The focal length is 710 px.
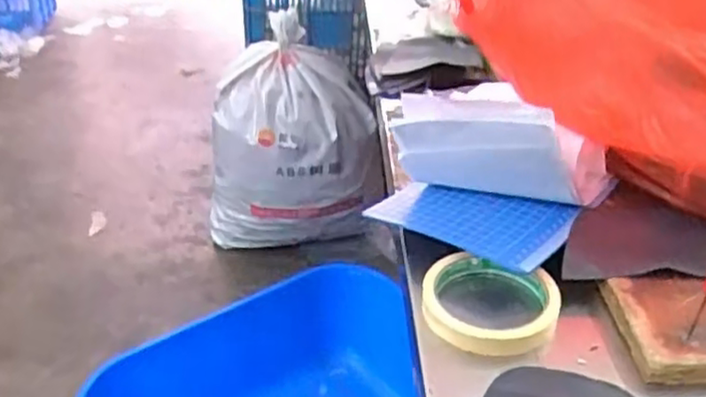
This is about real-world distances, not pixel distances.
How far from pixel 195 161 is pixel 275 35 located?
642 mm

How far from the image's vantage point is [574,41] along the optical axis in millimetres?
566

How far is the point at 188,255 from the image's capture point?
171.6cm

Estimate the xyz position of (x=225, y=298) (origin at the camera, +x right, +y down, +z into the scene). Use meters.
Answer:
(-0.287, 0.224, 1.591)

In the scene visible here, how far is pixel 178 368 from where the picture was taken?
126.5 cm

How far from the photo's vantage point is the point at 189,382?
1267mm

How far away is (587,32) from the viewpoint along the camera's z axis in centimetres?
55.7

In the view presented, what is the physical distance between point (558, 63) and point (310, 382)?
94.2 cm

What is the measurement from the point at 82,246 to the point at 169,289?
0.42m

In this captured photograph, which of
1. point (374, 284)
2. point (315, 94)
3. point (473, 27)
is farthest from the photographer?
point (315, 94)

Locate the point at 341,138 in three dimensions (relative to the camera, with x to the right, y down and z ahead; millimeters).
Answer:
(-25, -132, 1551)

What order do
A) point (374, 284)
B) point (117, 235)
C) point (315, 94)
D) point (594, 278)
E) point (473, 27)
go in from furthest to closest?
point (117, 235) > point (315, 94) > point (374, 284) > point (473, 27) > point (594, 278)

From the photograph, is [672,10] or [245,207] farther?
[245,207]

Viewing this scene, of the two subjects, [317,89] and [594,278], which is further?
[317,89]

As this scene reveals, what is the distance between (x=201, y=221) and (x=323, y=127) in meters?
0.54

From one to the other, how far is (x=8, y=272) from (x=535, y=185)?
4.816 ft

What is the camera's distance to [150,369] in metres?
1.25

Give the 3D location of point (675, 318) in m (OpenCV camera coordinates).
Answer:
(0.211, 0.078, 0.458)

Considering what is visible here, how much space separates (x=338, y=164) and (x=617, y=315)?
3.691 ft

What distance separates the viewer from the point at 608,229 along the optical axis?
53.5 cm

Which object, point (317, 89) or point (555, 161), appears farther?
point (317, 89)

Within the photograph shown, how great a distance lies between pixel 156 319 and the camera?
5.075 feet

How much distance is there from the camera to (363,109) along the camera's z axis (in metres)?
1.58
